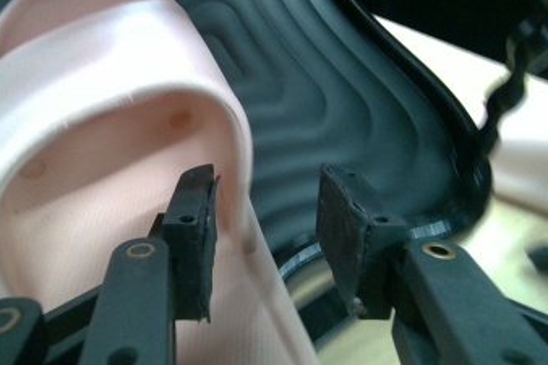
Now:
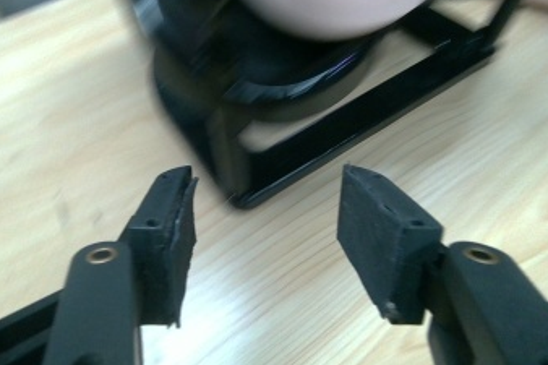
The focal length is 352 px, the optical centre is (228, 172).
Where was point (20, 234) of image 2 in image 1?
out of view
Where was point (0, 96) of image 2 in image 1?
out of view
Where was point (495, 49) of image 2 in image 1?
hidden
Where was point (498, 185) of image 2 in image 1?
out of view
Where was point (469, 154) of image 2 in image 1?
out of view
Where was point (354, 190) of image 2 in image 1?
on the gripper
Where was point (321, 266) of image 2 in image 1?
out of view
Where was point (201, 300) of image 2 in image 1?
out of view
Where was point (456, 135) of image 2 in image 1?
out of view
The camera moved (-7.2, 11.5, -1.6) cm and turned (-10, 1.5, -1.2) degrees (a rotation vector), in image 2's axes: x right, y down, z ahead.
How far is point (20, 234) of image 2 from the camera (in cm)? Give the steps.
Same point in image 1: out of view, so can't triangulate
Depth by eye ≈ 23.7 cm
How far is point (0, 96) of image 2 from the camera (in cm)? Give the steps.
Same point in image 1: out of view, so can't triangulate
Depth by eye ≈ 31.5 cm
